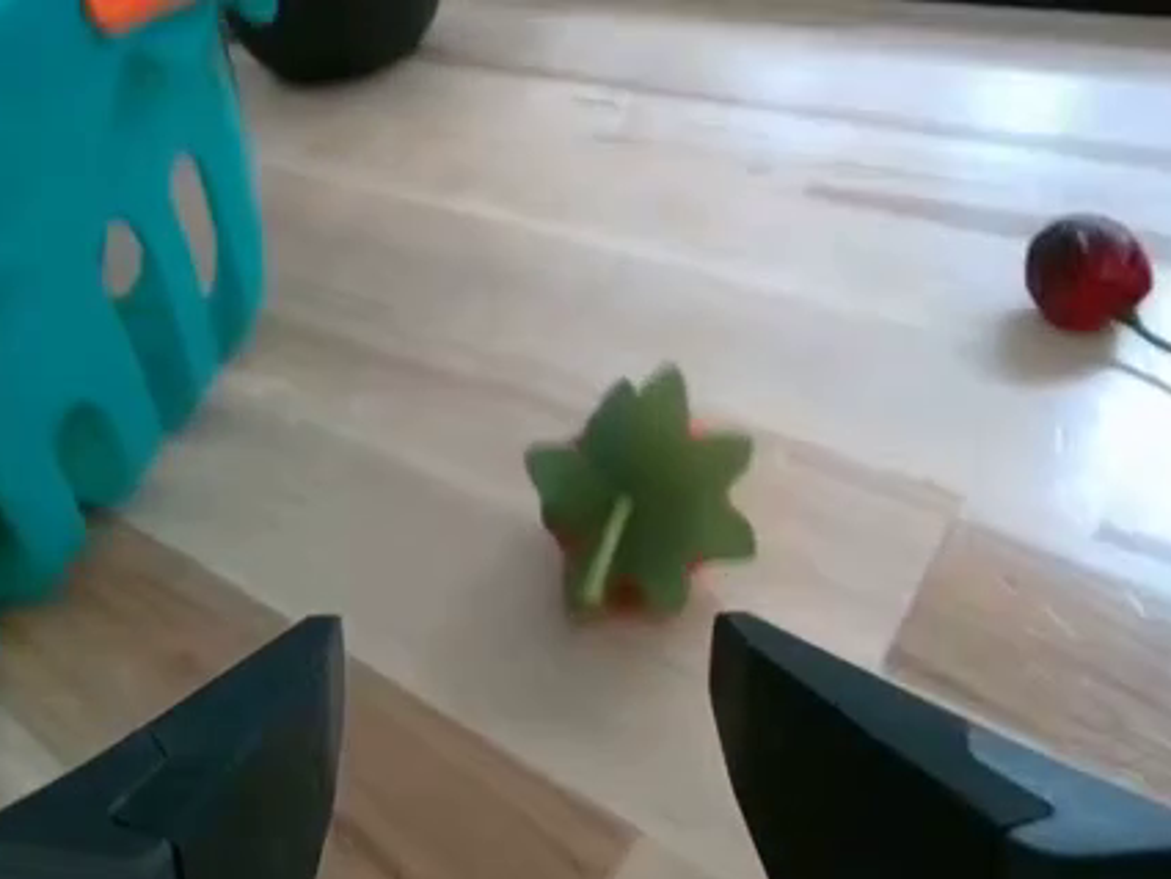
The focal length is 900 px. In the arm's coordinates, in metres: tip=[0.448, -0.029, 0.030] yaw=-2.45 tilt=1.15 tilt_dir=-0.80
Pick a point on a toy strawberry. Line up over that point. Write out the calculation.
Toy strawberry: pixel (632, 480)
Going straight down, the gripper lands at: (574, 803)
Error right in the picture ≈ 0.015 m
Error up in the picture ≈ 0.042 m
Picture right, in the arm's axes = (cos(yaw), sin(yaw)) = (cos(-2.45), sin(-2.45)) = (-0.770, -0.638)
Picture up, in the arm's axes = (-sin(yaw), cos(yaw)) = (0.638, -0.770)
Move = error right × picture right + error up × picture up = 0.015 × (-0.770, -0.638) + 0.042 × (0.638, -0.770) = (0.015, -0.042) m
Goal = tip + move = (0.448, -0.029) + (0.015, -0.042) = (0.463, -0.071) m
Length of the move = √(0.015² + (-0.042)²) = 0.045 m
Lined up before the move (within 0.02 m)? 0.045 ≥ 0.02, so no
